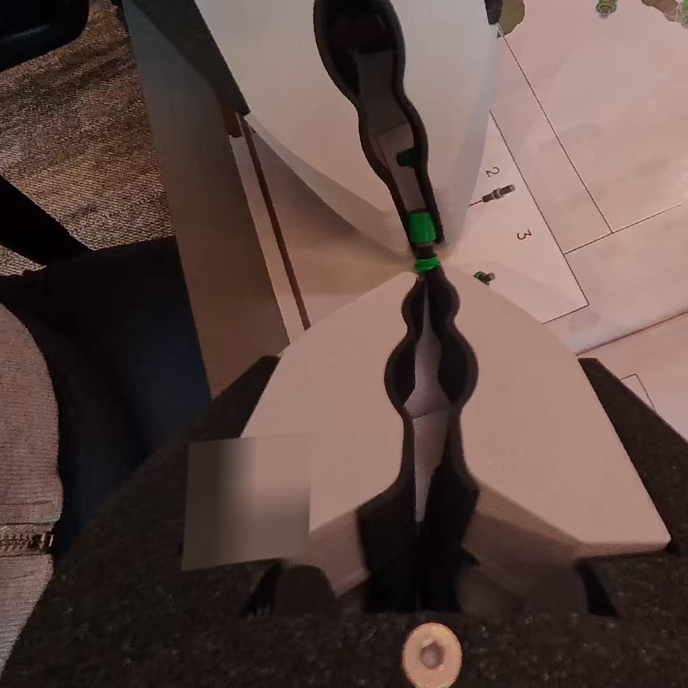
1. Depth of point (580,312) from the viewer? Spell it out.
One hundred twenty-five millimetres
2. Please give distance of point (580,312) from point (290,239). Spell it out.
Ninety-two millimetres
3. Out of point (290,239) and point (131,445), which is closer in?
Point (290,239)
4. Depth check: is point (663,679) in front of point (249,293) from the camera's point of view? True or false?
True
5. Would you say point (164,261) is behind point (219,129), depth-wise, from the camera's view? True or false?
True
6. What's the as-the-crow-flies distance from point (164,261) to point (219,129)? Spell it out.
One hundred ninety millimetres
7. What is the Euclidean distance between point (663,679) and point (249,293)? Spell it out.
One hundred forty millimetres
